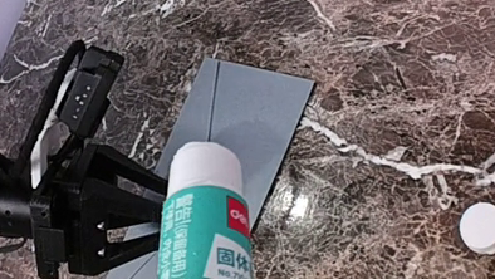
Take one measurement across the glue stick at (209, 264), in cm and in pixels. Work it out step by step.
Actual size ≈ 2.1 cm
Edge pixels: (158, 264), (253, 264)
Size in pixels = 253 − 158 = 95 px
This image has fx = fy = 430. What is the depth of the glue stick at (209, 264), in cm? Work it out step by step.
Distance from the camera = focal length × actual size / size in pixels = 430 × 2.1 / 95 = 9.5 cm
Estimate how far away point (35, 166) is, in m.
0.253
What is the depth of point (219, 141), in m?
0.325
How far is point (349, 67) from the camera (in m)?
0.281
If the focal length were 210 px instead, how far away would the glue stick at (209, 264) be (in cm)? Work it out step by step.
Distance from the camera = focal length × actual size / size in pixels = 210 × 2.1 / 95 = 4.6 cm
